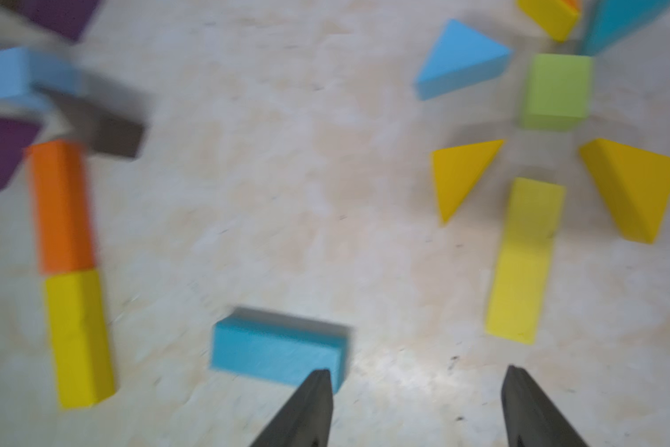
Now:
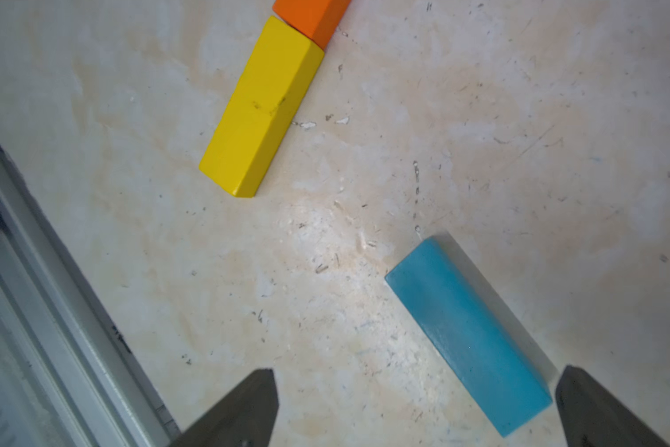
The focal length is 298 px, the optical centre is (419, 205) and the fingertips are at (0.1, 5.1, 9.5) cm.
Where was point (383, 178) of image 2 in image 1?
[181, 308]
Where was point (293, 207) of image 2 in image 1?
[144, 375]
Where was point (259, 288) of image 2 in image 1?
out of view
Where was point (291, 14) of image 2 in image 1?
[54, 267]
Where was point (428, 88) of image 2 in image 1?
[167, 237]
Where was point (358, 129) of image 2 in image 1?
[148, 293]
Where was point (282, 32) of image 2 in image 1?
[54, 282]
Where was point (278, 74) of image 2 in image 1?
[69, 308]
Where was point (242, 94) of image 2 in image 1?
[58, 337]
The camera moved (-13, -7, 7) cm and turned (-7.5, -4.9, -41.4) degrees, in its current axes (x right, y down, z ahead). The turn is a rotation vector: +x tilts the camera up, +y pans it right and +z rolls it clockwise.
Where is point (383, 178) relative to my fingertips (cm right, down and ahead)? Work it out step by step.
Match in image 1: (181, 308)
Lens distortion: small
With the camera's turn undone = (181, 308) rotated by (7.5, 4.9, 41.4) degrees = (223, 103)
Disparity in x = 223 - 383 = -160 px
Pixels from centre = 223 - 419 = -196 px
Depth = (focal length * move right - pixels from centre * move ahead) / disparity = (298 * (-13) - (-196) * 7) / (-160) = (-3874 - (-1372)) / (-160) = -2502 / (-160) = 15.6 cm
Right of the camera = (x - centre x) * depth / focal length = (383 - 419) * 15.6 / 298 = -1.9 cm
Down from the camera = (y - centre y) * depth / focal length = (178 - 205) * 15.6 / 298 = -1.4 cm
Offset = (right, down, depth) - fingertips = (-1.9, -1.4, 15.6) - (0.1, 5.1, 9.5) = (-2.0, -6.5, 6.1) cm
If I closed now, would that point be between the fingertips? no
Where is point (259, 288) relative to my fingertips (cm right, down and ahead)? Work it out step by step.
Match in image 1: out of view, so can't triangulate
Depth by eye ~ 18.0 cm
Right of the camera ~ -9.7 cm
Down from the camera ~ 4.7 cm
Offset = (right, down, depth) - fingertips = (-9.7, 4.7, 18.0) - (0.1, 5.1, 9.5) = (-9.8, -0.4, 8.5) cm
If I closed now, would that point be between the fingertips? no
